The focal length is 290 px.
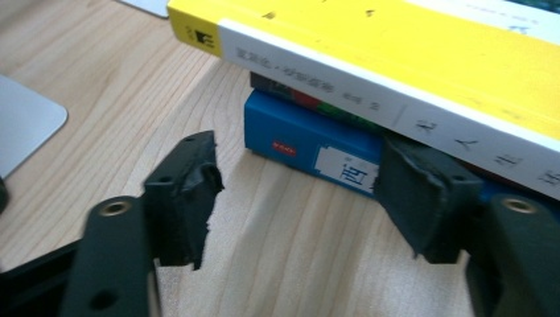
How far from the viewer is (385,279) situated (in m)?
0.112

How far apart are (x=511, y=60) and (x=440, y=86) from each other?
0.091ft

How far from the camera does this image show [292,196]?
0.426 ft

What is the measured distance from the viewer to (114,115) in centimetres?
15.5

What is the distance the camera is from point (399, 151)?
84 mm

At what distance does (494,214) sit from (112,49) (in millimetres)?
211

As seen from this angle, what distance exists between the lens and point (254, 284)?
113 mm

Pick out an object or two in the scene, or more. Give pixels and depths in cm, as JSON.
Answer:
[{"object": "blue book", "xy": [297, 135], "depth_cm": 11.5}, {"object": "silver plate", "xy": [27, 126], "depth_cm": 15.1}]

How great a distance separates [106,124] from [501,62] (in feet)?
0.567

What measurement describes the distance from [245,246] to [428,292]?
0.074 meters

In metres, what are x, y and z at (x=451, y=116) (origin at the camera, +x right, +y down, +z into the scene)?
(0.046, -0.011, 0.076)

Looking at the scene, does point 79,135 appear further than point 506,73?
Yes

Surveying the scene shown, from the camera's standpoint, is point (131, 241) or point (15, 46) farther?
point (15, 46)

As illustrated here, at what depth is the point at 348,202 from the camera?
0.420 feet

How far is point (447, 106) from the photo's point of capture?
7.5cm

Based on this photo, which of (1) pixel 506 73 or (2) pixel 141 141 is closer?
(1) pixel 506 73

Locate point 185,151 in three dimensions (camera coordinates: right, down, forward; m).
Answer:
(-0.028, -0.002, 0.085)

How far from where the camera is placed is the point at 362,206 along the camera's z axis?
0.416ft
